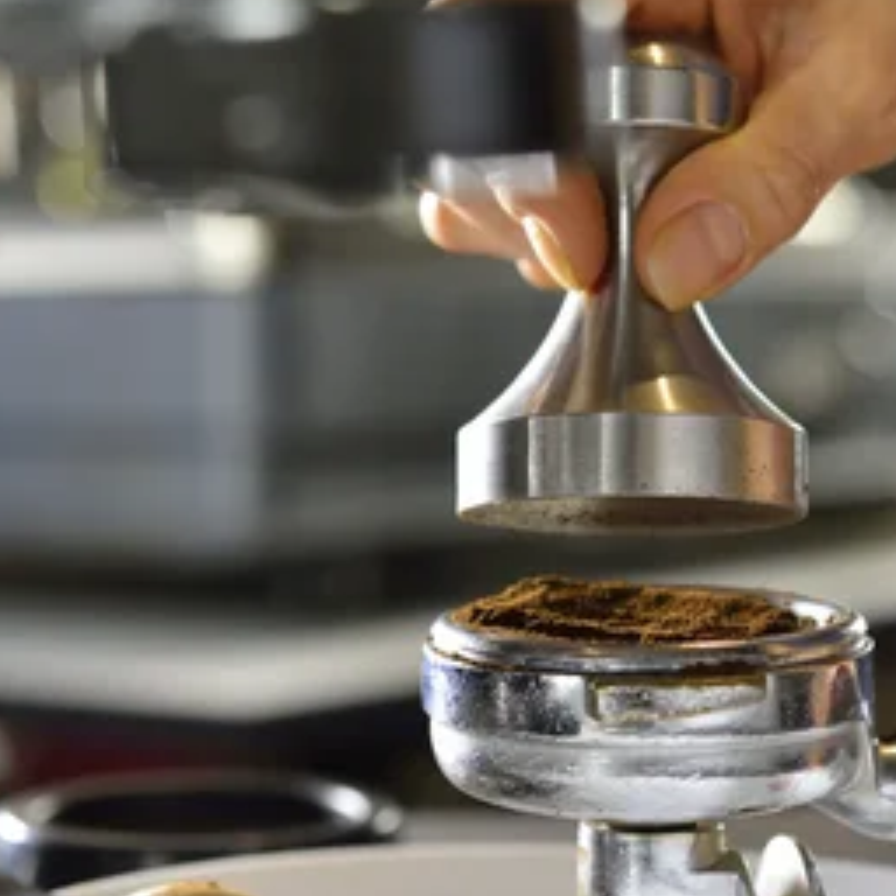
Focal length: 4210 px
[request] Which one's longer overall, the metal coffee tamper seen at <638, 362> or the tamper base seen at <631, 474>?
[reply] metal coffee tamper
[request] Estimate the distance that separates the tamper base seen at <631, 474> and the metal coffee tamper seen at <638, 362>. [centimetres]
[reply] 2.3
